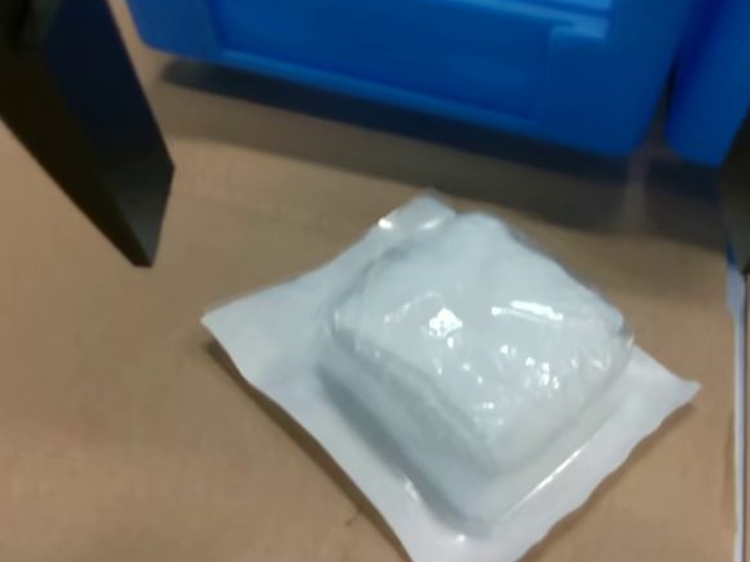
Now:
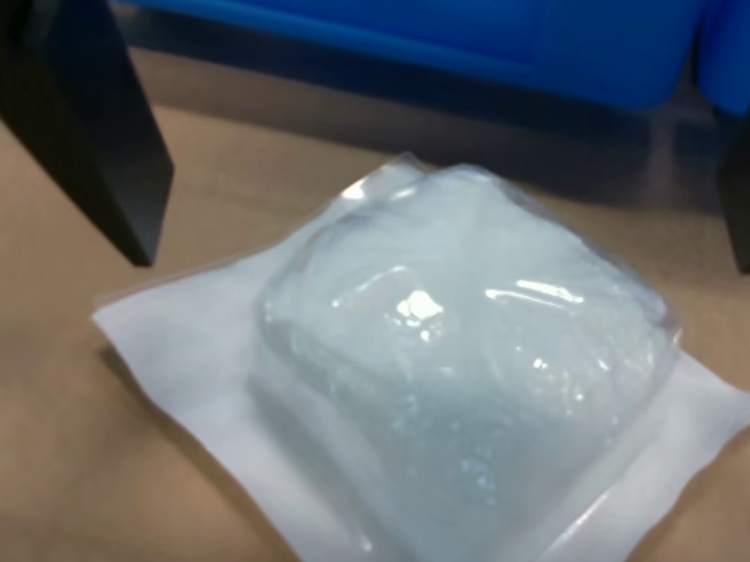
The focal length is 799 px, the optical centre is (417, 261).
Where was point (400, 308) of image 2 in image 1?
[432, 323]
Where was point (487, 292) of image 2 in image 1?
[493, 311]
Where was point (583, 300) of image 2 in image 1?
[561, 316]
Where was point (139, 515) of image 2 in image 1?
[246, 465]
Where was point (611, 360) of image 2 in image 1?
[580, 359]
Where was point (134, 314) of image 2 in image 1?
[231, 319]
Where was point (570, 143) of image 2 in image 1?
[562, 177]
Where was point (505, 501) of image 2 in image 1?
[504, 455]
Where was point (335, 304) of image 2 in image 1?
[387, 319]
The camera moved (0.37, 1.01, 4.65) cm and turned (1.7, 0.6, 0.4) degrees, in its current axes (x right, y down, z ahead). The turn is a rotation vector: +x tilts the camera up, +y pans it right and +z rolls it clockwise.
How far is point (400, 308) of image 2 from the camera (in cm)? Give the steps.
In image 1: (432, 323)
Lens distortion: small
With the camera's turn undone = (432, 323) rotated by (-1.7, -0.6, -0.4) degrees = (424, 347)
Shift in y = 347 − 308 = 39 px
Pixels from centre = 347 − 261 = 86 px
Depth = (focal length × move down − pixels from centre × move ahead) ÷ shift = (799 × 1.01 − 86 × 4.65) ÷ 39 = (806.99 − 399.9) ÷ 39 = 407.09 ÷ 39 = 10.4 cm
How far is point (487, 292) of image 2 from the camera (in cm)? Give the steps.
In image 1: (493, 311)
Lens distortion: small
With the camera's turn undone = (493, 311) rotated by (-1.7, -0.6, -0.4) degrees = (485, 334)
Shift in y = 334 − 292 = 42 px
Pixels from centre = 334 − 261 = 73 px
Depth = (focal length × move down − pixels from centre × move ahead) ÷ shift = (799 × 1.01 − 73 × 4.65) ÷ 42 = (806.99 − 339.45) ÷ 42 = 467.54 ÷ 42 = 11.1 cm
